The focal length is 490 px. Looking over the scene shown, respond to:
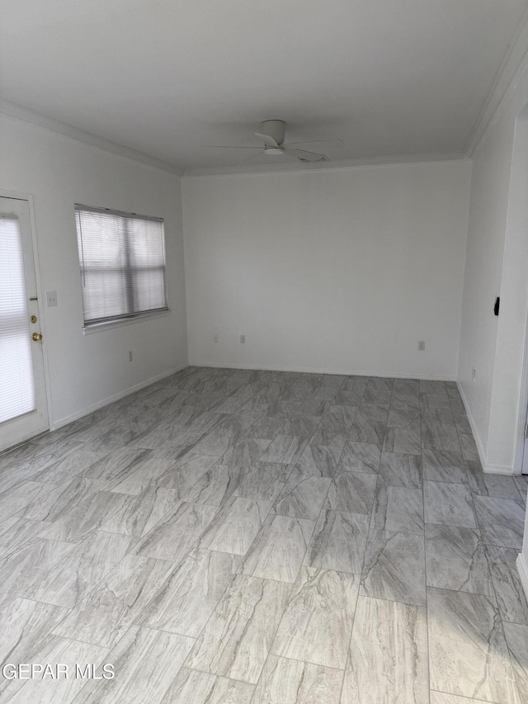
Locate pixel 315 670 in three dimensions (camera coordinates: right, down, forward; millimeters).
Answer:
(182, 1126, 1735)

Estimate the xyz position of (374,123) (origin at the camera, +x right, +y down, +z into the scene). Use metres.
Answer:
(0.93, -1.92, 4.13)

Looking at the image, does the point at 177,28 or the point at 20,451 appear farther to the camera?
the point at 20,451

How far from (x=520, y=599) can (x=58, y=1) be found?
10.8 ft

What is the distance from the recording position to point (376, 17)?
2.34m

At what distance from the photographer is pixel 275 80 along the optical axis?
312 cm

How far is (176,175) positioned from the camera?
6.16 meters

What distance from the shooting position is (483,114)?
3.81 metres

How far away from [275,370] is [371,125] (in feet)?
10.5

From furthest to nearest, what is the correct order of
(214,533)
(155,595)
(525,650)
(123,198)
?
(123,198) > (214,533) > (155,595) > (525,650)

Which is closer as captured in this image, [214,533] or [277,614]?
[277,614]

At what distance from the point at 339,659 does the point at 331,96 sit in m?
3.34

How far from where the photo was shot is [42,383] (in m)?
4.09

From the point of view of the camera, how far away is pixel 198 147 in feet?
16.1

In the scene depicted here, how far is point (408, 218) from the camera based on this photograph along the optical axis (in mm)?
5668

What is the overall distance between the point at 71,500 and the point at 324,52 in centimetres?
299

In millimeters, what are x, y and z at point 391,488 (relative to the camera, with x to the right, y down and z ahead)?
(811, 866, 3121)

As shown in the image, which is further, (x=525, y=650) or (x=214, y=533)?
(x=214, y=533)

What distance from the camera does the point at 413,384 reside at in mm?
5656

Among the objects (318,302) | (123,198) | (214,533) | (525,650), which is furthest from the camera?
(318,302)

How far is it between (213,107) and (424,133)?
6.56ft

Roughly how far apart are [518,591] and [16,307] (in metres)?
3.70

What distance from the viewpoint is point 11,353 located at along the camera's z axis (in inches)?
148
